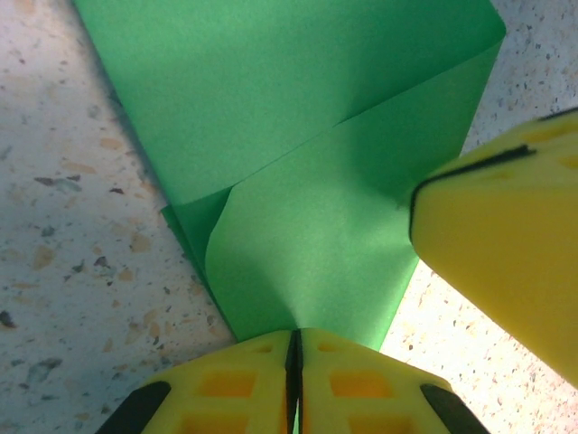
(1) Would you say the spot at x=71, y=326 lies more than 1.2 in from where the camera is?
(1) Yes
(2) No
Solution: (1)
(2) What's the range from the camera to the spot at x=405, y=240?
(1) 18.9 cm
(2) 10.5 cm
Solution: (2)
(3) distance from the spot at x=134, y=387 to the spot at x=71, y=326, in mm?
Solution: 19 mm
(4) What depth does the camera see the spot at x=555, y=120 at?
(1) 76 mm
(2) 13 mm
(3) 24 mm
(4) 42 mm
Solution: (1)
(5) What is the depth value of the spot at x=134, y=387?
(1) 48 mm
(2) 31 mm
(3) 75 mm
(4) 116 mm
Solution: (3)
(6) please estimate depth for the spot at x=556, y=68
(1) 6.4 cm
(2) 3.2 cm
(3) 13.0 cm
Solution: (3)
